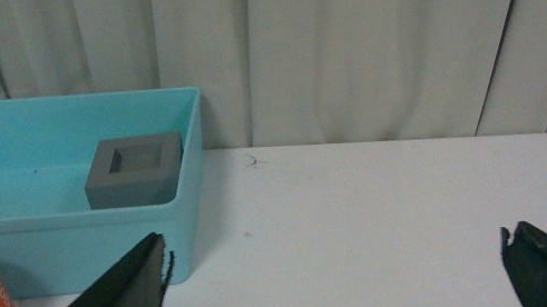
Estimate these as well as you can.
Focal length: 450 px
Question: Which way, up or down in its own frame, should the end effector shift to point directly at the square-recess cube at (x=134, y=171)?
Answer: Down.

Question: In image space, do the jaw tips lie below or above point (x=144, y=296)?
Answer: Above.

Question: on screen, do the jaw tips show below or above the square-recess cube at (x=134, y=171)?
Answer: Below.

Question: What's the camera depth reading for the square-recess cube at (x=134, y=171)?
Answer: 43.7 cm.

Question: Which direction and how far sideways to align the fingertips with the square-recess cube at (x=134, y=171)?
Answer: Left 15.5 cm.

